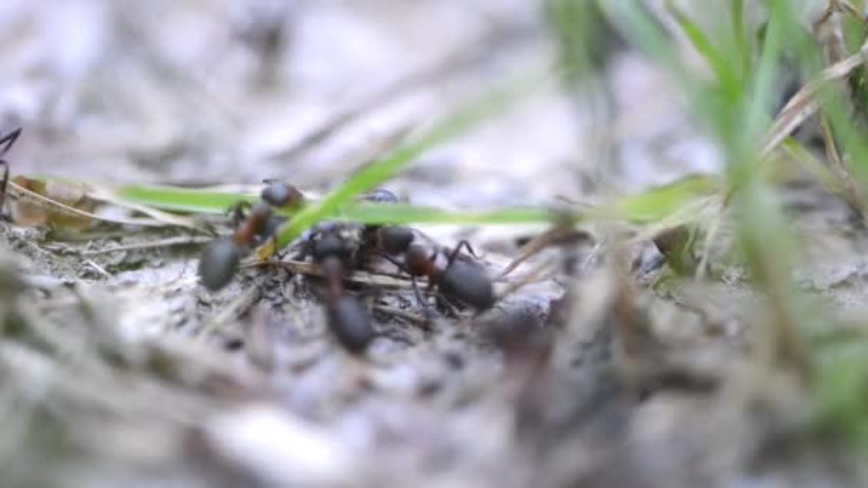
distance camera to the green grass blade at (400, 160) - 7.1 centimeters
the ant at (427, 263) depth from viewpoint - 7.5 centimeters
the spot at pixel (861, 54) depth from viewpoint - 7.7 centimeters
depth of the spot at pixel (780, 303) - 5.9 centimeters
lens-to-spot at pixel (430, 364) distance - 6.5 centimeters
